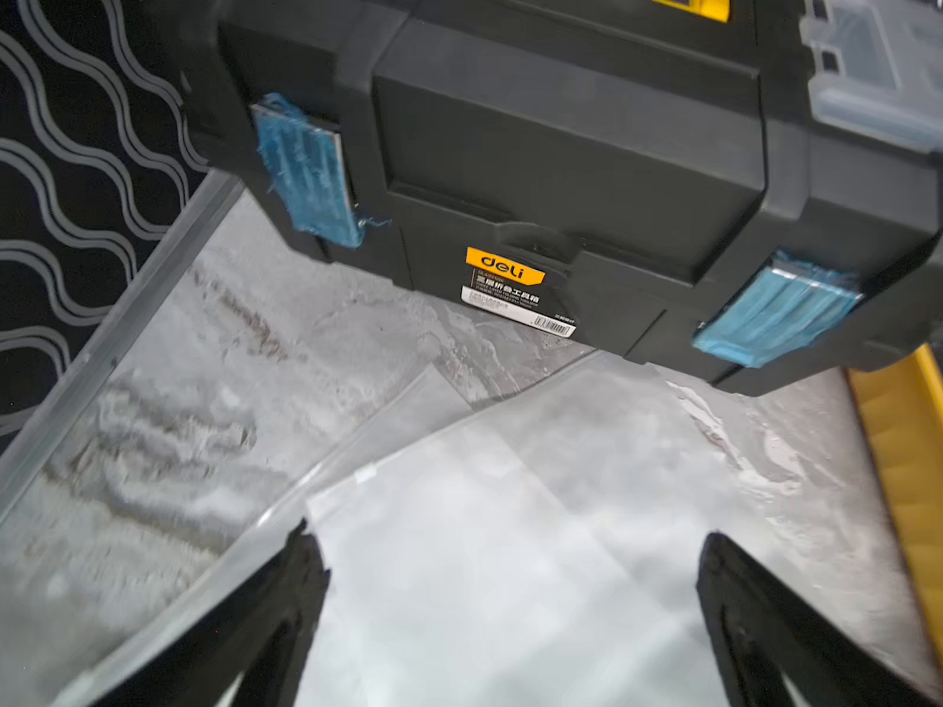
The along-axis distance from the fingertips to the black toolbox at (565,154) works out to 11.6 centimeters.
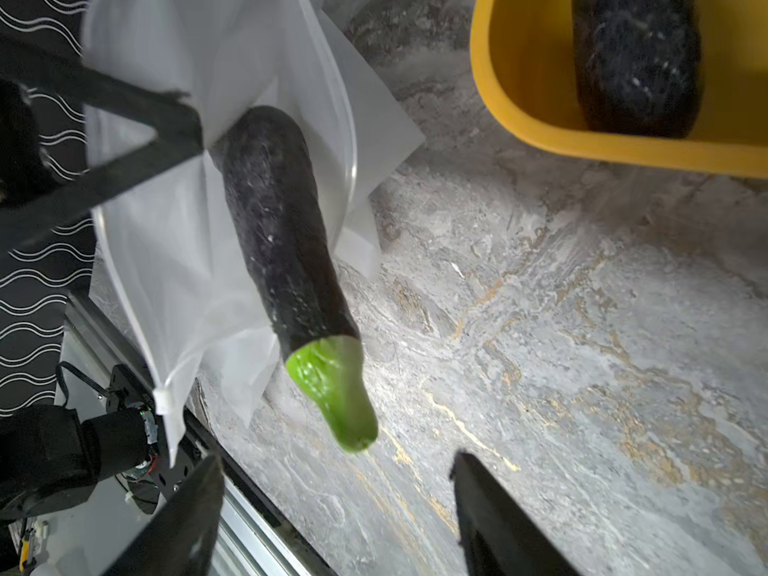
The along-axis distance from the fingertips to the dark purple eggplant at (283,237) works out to 5.7 centimeters.
